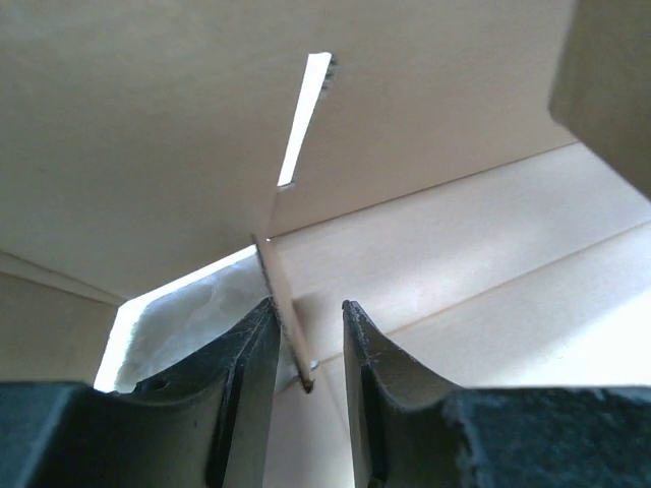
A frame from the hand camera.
- Looking at this photo, would you say the surface at [154, 366] is nearer to the camera than the surface at [161, 391]?
- no
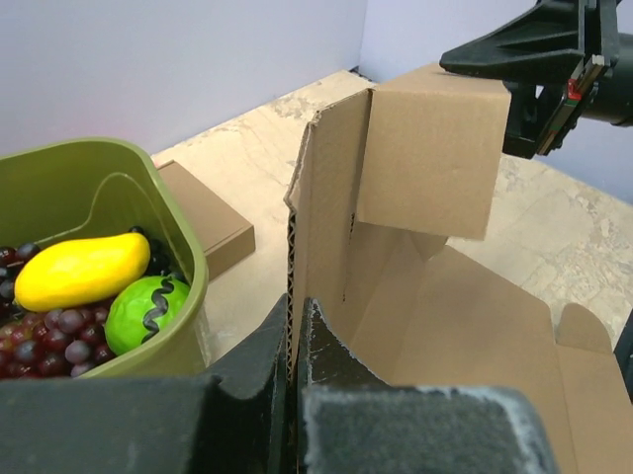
- Looking at this photo, would you say the surface at [133, 401] is nearer to the camera than the surface at [343, 177]?
- yes
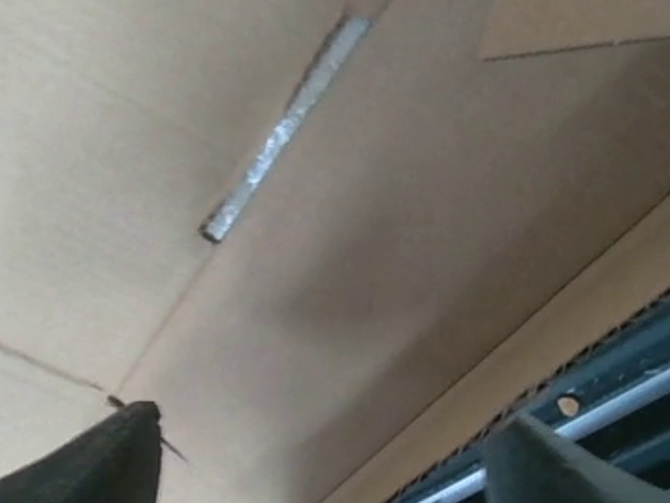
- Looking at this photo, would you say the surface at [526, 447] is nearer to the camera than the surface at [431, 59]?
- yes
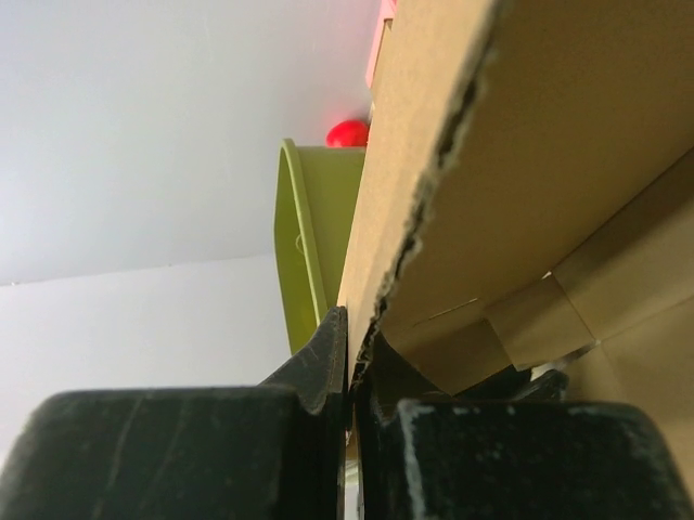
- Looking at this photo, would you say the surface at [647, 332] is nearer to the camera than the surface at [2, 226]?
- yes
